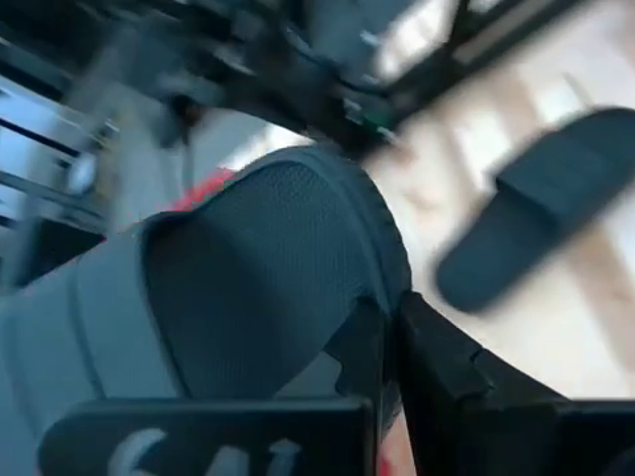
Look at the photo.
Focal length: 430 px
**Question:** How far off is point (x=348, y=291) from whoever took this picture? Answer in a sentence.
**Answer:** That's 11.7 centimetres.

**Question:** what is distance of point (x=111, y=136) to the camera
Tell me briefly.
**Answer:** Roughly 430.7 centimetres from the viewpoint.

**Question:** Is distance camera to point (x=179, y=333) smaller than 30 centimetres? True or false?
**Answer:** true

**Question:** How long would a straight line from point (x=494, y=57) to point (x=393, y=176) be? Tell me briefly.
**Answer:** Around 18.5 centimetres.

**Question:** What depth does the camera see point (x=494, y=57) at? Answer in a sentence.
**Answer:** Point (x=494, y=57) sits about 49.6 centimetres away.

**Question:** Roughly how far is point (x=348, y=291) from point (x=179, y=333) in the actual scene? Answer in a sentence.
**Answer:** They're about 4.9 centimetres apart.

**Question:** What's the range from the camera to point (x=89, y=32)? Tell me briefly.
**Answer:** 492.8 centimetres or so.

